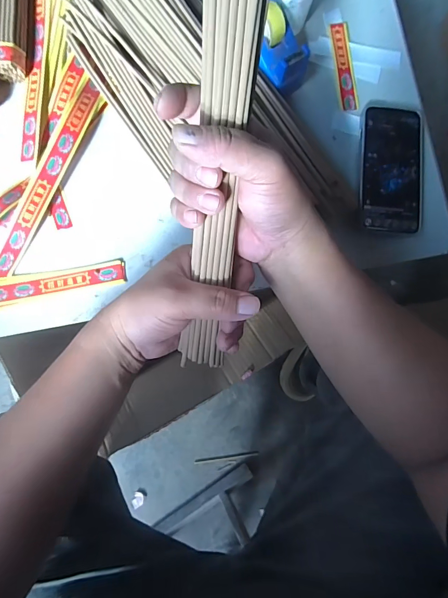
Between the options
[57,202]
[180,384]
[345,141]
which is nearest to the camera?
[57,202]

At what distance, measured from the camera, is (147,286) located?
10.79 inches

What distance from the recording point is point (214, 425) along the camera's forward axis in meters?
0.810

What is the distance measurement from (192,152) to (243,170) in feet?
0.111

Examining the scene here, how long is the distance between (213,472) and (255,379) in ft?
0.749

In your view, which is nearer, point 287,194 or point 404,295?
point 287,194

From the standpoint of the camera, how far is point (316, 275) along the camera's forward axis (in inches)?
10.52

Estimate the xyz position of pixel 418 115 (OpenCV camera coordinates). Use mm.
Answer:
(241, -228, 440)

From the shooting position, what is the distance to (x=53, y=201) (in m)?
0.390

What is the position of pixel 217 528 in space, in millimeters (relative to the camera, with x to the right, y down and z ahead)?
(-15, 509, 771)

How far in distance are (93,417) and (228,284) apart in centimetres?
15.1

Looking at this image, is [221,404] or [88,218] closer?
[88,218]

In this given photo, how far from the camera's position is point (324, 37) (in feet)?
1.459

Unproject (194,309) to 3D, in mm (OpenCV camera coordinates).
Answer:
(-22, 8, 258)

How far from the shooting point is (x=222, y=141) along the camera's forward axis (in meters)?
0.211

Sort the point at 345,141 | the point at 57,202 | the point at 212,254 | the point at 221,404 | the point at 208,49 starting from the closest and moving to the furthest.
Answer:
1. the point at 208,49
2. the point at 212,254
3. the point at 57,202
4. the point at 345,141
5. the point at 221,404

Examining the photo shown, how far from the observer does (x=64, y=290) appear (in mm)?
383

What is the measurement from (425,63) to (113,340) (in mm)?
1086

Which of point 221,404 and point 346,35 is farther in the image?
point 221,404

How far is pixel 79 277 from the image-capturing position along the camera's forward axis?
1.269 feet

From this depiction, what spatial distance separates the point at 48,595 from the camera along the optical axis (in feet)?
1.002

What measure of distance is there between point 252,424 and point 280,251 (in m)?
0.638

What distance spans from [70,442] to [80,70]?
1.330 feet
